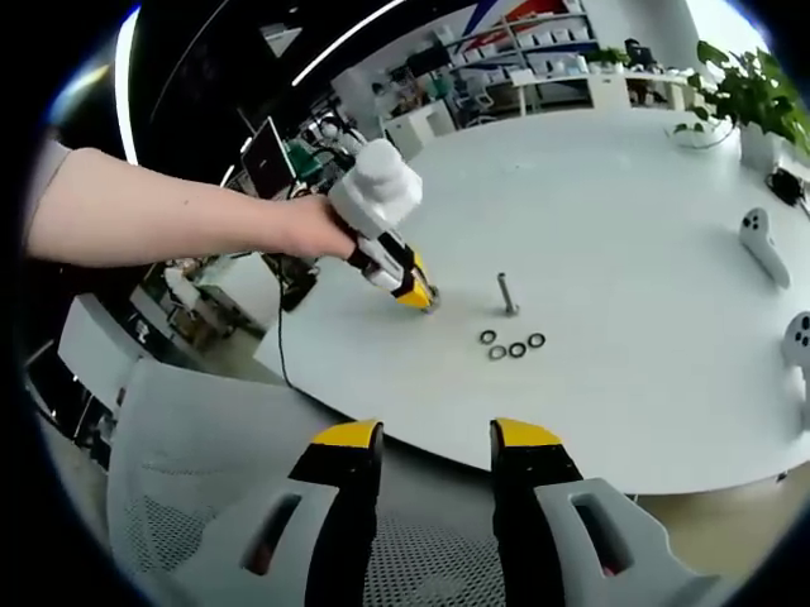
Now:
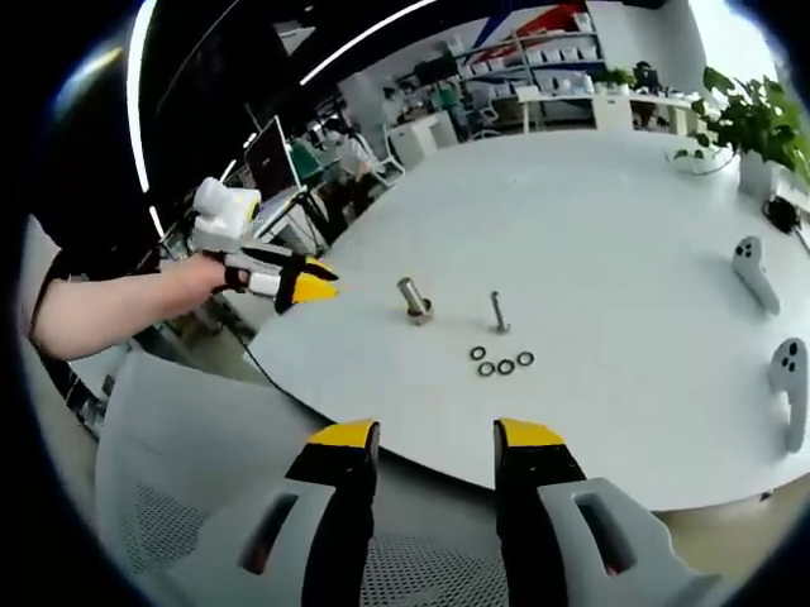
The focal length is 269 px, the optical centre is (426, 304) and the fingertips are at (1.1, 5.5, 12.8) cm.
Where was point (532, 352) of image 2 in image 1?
[543, 333]
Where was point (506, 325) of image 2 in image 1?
[515, 307]
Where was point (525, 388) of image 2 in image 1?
[536, 371]
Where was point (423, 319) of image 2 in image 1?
[430, 306]
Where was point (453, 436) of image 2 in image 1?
[461, 424]
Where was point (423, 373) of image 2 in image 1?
[432, 361]
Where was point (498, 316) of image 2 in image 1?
[506, 298]
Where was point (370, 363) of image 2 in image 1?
[378, 354]
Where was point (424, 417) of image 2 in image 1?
[433, 406]
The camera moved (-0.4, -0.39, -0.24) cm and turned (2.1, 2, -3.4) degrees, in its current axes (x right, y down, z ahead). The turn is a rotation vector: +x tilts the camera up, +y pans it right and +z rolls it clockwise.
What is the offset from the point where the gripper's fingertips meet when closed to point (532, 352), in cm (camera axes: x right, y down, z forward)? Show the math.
Same point in image 1: (543, 333)
Lens distortion: small
Without the rotation = (543, 333) rotated by (-2.1, -2, 3.4) degrees = (530, 349)
Parallax in y = 349 - 352 = -3 px, too small to triangulate
Estimated depth ≈ 26.9 cm
Right of the camera ≈ 11.4 cm
Down from the camera ≈ 5.2 cm
Offset = (right, down, depth) - fingertips = (11.4, 5.2, 26.9) - (1.1, 5.5, 12.8) = (10.3, -0.3, 14.1) cm
If I closed now, would that point be between the fingertips? no
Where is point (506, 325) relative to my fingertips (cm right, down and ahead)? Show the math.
Same point in image 1: (515, 307)
Lens distortion: small
Without the rotation = (515, 307) rotated by (-2.1, -2, 3.4) degrees = (504, 322)
Parallax in y = 322 - 325 = -3 px, too small to triangulate
Estimated depth ≈ 29.8 cm
Right of the camera ≈ 9.3 cm
Down from the camera ≈ 2.5 cm
Offset = (right, down, depth) - fingertips = (9.3, 2.5, 29.8) - (1.1, 5.5, 12.8) = (8.2, -3.0, 17.0) cm
If I closed now, would that point be between the fingertips? no
